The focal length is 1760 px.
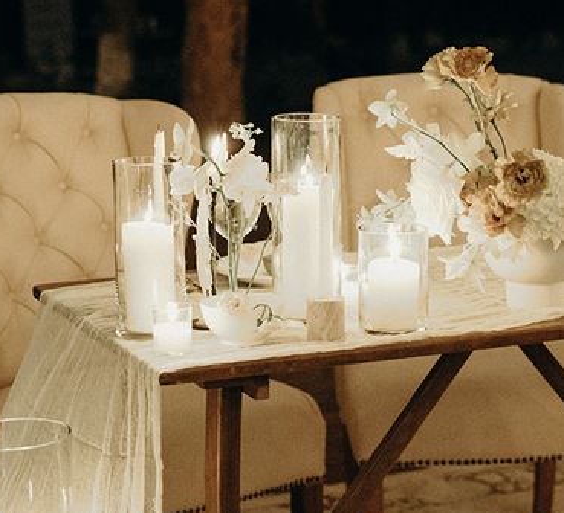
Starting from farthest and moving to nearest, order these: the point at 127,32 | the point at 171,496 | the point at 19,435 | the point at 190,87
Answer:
the point at 127,32, the point at 190,87, the point at 171,496, the point at 19,435

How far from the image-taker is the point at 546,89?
145 inches

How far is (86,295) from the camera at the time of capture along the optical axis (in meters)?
2.75

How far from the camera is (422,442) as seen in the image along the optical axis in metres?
3.16

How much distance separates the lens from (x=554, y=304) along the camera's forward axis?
8.34ft

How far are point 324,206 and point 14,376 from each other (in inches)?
35.5

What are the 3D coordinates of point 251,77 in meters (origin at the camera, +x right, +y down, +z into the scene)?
(-0.17, -1.03, 10.18)

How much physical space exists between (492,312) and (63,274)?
3.42 ft

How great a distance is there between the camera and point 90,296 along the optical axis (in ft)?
8.98

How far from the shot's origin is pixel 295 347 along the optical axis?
2.37m

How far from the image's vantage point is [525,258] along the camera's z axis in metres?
2.51

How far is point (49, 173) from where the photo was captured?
329 centimetres

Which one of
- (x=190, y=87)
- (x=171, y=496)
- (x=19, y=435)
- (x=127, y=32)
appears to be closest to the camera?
(x=19, y=435)

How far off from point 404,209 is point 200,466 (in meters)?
0.61

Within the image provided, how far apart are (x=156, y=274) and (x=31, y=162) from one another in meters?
0.87

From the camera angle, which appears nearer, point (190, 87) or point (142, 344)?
point (142, 344)

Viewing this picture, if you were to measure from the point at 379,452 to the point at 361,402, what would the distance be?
0.58 m

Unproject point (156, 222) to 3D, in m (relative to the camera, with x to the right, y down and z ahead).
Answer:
(-0.18, -0.05, 2.51)

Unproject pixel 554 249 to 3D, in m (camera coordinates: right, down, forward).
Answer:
(0.39, -0.01, 2.50)

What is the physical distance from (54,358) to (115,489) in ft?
0.99

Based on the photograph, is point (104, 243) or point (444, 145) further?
point (104, 243)

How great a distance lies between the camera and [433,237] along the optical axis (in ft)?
11.5

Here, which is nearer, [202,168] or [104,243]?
[202,168]
